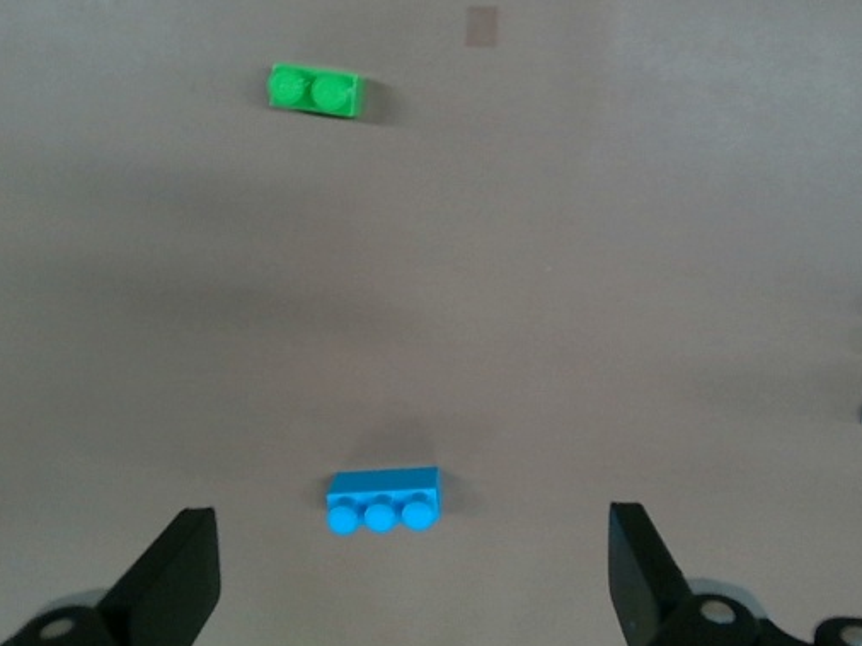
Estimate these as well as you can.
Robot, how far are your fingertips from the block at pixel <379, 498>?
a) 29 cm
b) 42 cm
b)
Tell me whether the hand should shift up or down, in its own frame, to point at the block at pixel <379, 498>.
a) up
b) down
b)
